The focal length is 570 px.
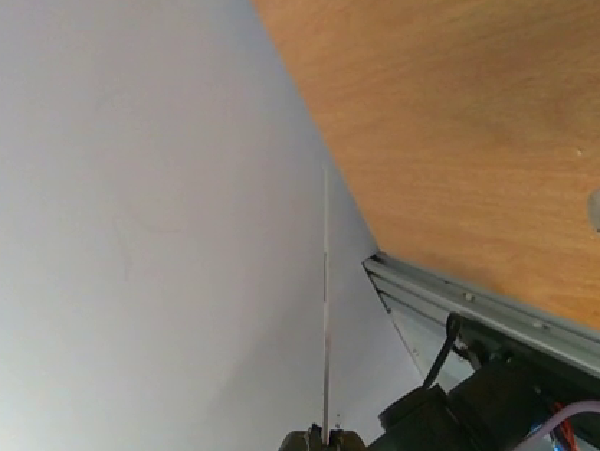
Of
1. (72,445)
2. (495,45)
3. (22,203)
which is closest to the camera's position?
(495,45)

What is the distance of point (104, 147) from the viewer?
2.070 feet

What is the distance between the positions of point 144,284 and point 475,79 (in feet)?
1.526

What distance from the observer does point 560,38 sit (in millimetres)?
248

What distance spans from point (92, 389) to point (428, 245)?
42.1cm

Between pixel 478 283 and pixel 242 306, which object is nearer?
pixel 478 283

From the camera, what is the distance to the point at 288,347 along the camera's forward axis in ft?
2.374

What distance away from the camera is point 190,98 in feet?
2.132

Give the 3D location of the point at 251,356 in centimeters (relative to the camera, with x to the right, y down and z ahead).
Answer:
(-6.1, 16.6, 71.0)

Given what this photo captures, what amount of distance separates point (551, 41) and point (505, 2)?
30 millimetres

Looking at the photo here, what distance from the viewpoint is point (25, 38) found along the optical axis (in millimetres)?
598

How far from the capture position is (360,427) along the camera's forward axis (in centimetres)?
77.0

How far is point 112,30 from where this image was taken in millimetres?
620

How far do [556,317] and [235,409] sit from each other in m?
0.452

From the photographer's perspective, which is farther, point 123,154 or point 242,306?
point 242,306

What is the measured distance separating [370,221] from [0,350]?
0.431 meters

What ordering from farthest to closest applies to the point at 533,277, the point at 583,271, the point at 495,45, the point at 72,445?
the point at 72,445 → the point at 533,277 → the point at 583,271 → the point at 495,45

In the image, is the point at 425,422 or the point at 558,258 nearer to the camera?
the point at 558,258

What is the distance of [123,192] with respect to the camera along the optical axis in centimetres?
64.2

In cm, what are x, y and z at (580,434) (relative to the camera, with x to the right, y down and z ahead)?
(21.5, 15.9, 41.4)

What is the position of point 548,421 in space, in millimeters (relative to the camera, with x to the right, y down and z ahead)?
(185, 145, 404)

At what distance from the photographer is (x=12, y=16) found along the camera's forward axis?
59.2cm

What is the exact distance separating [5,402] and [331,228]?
16.82 inches
